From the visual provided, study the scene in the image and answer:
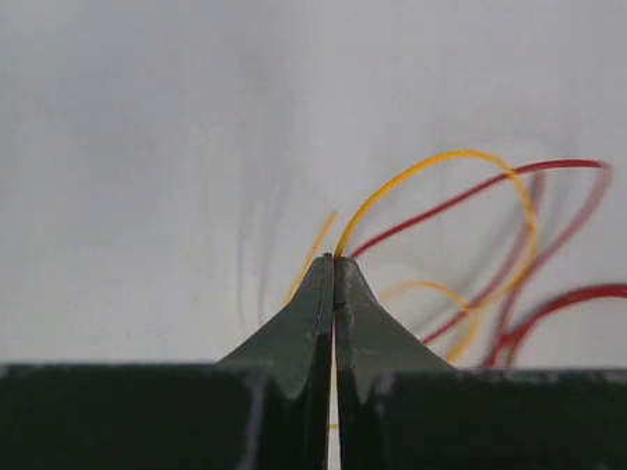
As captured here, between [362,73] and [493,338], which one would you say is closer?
[362,73]

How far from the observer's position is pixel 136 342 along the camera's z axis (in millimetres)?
243

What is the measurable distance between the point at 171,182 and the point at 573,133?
0.203 m

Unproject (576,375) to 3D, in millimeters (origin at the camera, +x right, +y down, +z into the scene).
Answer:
(17, 9, 34)

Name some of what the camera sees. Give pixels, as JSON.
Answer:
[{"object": "orange cable", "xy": [440, 159]}]

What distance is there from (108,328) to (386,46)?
6.88 inches

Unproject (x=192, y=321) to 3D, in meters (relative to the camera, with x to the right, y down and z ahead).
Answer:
(-0.054, 0.038, 0.247)

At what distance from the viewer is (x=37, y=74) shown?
21.4 cm

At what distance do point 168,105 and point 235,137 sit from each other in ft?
0.100

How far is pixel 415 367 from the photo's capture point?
0.079 meters

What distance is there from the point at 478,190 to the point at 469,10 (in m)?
0.087

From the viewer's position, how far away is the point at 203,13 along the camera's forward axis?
224 mm

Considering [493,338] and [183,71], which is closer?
[183,71]

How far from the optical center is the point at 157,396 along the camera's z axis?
0.113 ft

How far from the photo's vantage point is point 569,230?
28.7 cm

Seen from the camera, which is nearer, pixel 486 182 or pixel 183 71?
pixel 183 71

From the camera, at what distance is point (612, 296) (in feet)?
0.989

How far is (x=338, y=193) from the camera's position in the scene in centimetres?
25.2
